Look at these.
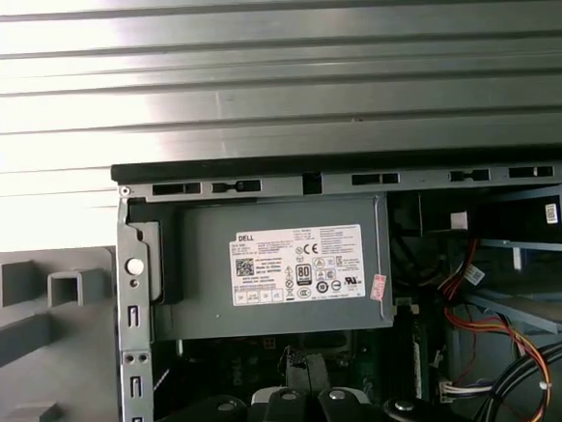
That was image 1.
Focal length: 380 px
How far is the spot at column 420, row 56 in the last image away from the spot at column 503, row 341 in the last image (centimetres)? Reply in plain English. 29.1 centimeters
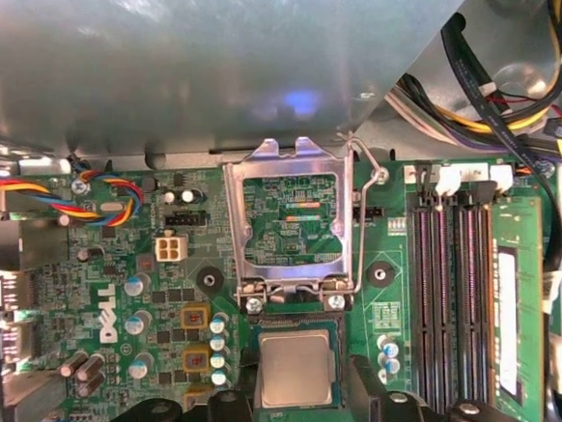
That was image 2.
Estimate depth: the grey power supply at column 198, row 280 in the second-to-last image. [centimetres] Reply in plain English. 22.0 centimeters, roughly.
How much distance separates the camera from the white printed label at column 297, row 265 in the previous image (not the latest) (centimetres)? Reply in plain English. 22.2 centimeters or so.
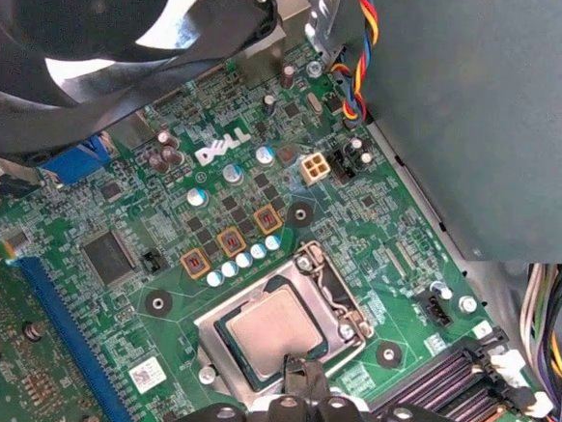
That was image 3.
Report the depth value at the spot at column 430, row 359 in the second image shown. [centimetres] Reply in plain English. 16.0 centimeters.
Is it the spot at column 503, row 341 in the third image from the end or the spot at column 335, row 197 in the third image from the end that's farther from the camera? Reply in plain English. The farther one is the spot at column 503, row 341 in the third image from the end.
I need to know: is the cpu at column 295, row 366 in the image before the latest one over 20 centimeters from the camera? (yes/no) no
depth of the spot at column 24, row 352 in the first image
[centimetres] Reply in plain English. Somewhere near 33.2 centimeters.
